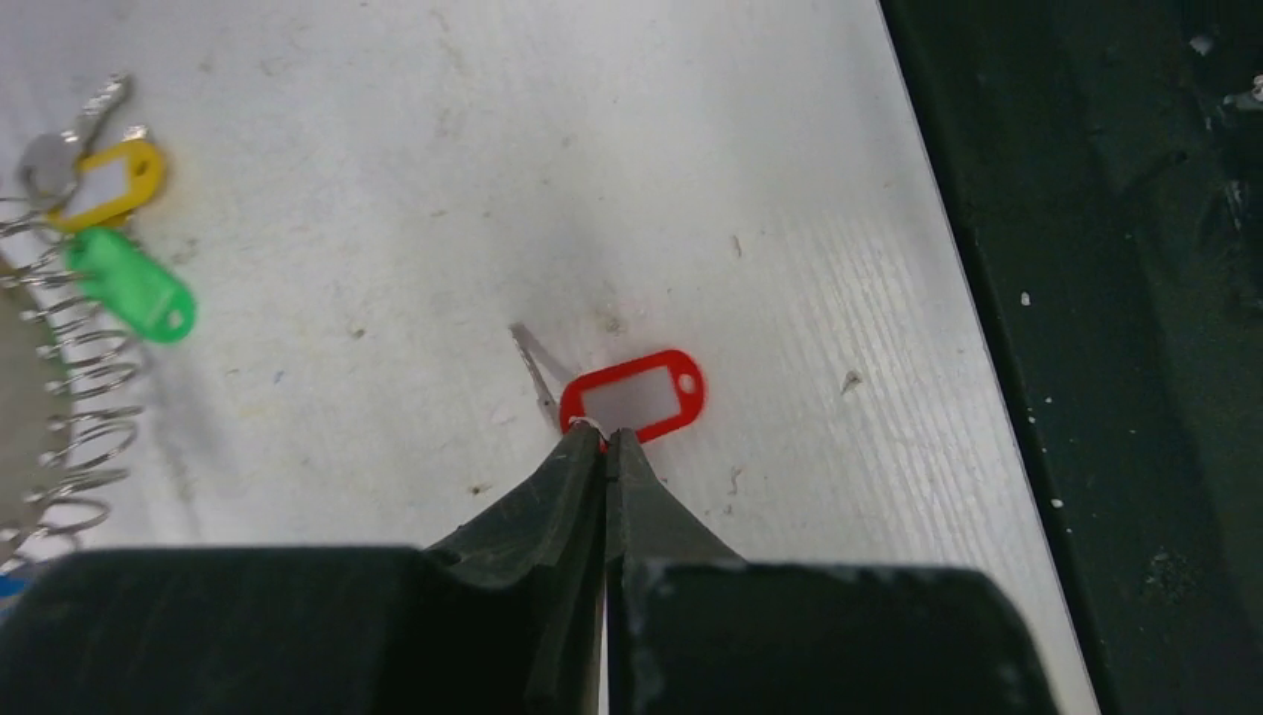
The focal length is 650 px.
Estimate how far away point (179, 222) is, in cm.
20.6
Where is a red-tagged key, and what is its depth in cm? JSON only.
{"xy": [642, 395], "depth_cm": 19.1}
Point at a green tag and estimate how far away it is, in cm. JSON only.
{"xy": [146, 297], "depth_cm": 20.9}
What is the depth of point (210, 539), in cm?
21.4
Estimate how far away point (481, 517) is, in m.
0.091
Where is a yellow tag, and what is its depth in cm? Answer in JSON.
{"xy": [119, 172], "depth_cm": 20.7}
